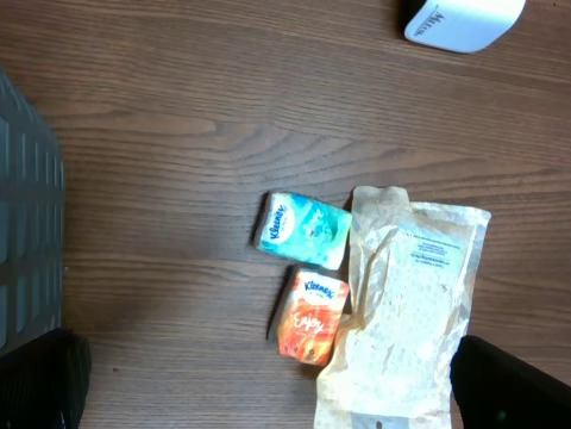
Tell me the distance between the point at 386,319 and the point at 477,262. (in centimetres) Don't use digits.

twelve centimetres

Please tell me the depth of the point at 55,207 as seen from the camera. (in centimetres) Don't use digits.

twenty-six centimetres

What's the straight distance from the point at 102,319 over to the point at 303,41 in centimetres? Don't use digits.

thirty-one centimetres

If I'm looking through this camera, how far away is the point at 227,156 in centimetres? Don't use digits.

thirty-four centimetres

